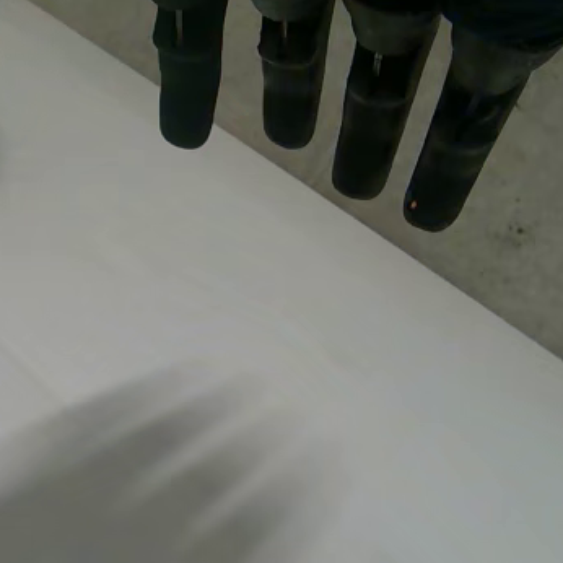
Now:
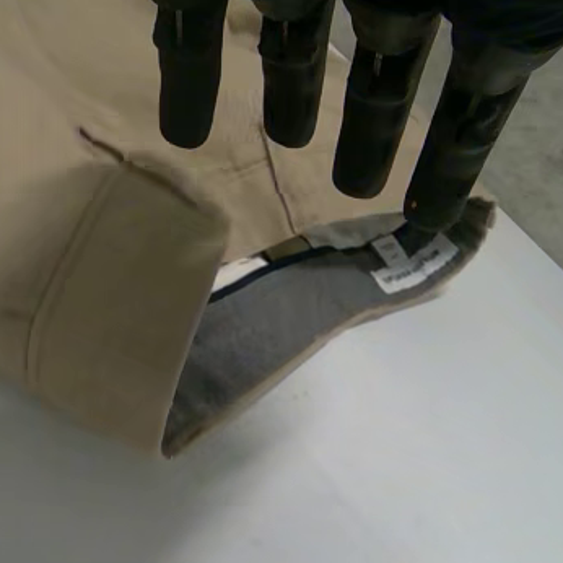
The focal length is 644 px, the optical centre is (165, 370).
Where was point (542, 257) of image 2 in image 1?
[513, 333]
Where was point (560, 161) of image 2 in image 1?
[508, 237]
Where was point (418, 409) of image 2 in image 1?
[440, 560]
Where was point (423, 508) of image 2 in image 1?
out of view
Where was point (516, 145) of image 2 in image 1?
[462, 226]
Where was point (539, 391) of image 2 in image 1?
[556, 495]
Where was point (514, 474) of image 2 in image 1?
out of view
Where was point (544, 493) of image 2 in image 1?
out of view
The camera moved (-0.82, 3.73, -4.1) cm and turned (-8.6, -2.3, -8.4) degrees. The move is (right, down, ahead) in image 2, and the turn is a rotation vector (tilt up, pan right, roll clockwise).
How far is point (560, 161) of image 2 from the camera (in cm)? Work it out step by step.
Same point in image 1: (508, 237)
Lens distortion: too large to triangulate
Depth by eye ≈ 62.7 cm
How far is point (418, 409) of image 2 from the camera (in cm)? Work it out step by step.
Same point in image 1: (440, 560)
Lens distortion: small
With the camera's turn undone = (440, 560) rotated by (8.6, 2.3, 8.4) degrees = (437, 500)
Parallax in y = 500 − 409 = 91 px
Pixels from centre = 500 − 370 = 130 px
Depth = (focal length × move down − pixels from centre × move ahead) ÷ parallax = (644 × 3.73 − 130 × (-4.1)) ÷ 91 = (2402.12 − (-533)) ÷ 91 = 2935.12 ÷ 91 = 32.3 cm
